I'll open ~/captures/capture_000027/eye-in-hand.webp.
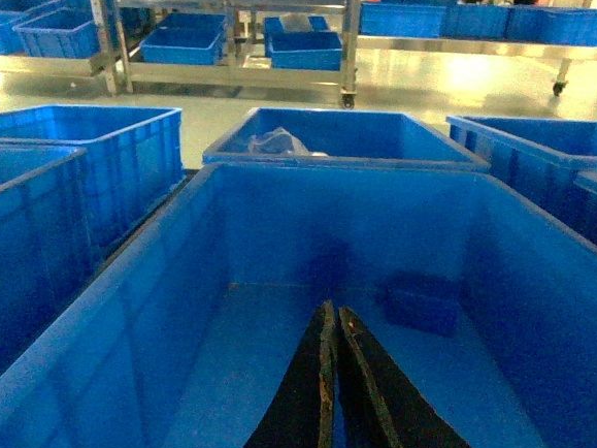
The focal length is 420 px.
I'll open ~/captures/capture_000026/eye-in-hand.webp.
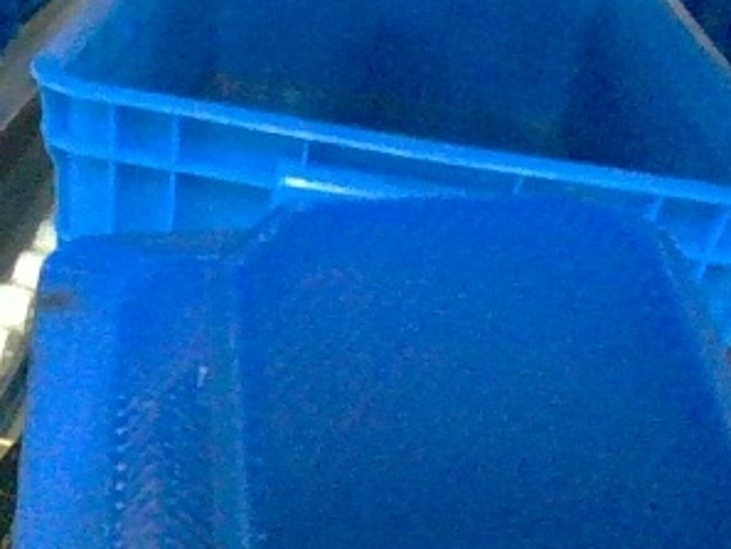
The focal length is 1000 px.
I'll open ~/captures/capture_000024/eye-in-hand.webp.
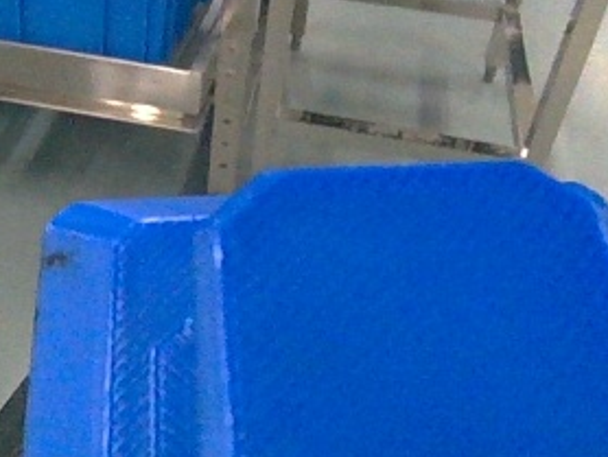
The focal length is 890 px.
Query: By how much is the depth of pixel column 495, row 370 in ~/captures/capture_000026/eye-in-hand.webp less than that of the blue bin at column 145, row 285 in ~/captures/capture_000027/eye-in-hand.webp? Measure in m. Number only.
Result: 0.195
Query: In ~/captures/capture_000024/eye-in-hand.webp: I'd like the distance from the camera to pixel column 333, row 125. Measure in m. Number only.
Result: 1.543
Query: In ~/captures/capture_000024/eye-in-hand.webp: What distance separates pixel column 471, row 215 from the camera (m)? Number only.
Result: 0.069
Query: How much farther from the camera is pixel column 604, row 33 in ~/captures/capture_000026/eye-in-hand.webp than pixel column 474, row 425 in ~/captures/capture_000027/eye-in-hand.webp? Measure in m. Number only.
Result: 0.388
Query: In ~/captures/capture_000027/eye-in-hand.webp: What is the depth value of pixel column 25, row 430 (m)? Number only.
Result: 0.152
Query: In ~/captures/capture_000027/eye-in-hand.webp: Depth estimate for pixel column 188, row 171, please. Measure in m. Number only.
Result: 0.959
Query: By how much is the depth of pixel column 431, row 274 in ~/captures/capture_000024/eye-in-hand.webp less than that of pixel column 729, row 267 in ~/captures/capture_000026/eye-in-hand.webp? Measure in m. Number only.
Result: 0.354
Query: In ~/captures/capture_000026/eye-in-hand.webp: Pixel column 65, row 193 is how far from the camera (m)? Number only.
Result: 0.416
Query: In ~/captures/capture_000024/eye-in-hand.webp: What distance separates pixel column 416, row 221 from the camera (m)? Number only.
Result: 0.068
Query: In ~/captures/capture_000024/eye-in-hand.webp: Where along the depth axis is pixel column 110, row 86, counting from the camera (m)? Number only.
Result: 1.321
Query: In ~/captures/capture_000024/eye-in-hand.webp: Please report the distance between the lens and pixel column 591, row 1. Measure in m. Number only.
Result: 1.336
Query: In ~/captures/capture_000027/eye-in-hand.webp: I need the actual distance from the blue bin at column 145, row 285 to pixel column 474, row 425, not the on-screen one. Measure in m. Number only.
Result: 0.280
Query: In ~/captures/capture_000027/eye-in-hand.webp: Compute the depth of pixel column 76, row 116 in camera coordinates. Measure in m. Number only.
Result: 0.934
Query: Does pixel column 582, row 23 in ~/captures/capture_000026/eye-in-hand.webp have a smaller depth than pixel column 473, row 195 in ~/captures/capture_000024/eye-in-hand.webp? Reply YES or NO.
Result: NO
